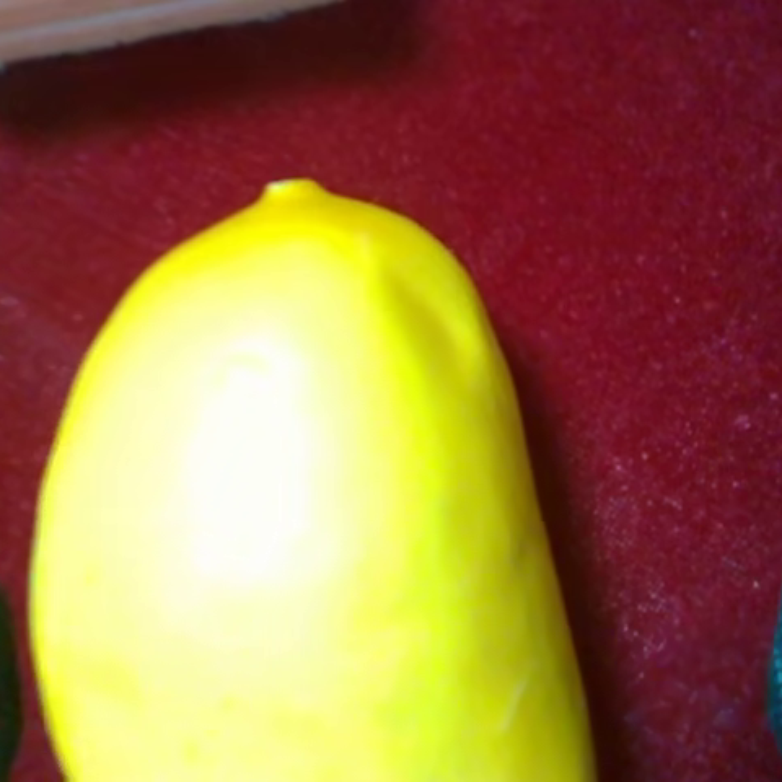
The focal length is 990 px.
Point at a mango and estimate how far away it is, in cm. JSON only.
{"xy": [308, 491], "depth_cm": 9.5}
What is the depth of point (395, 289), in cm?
10.4
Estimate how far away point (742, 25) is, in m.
0.146
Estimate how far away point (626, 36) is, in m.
0.147
